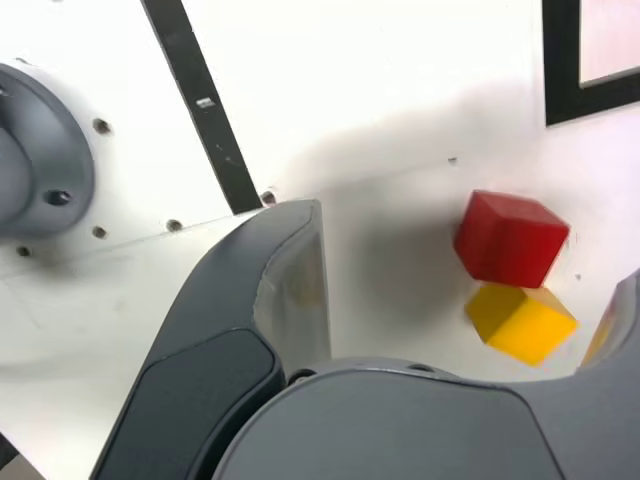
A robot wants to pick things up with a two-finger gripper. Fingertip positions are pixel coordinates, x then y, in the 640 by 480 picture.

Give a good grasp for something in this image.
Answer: [[443, 283], [543, 163]]

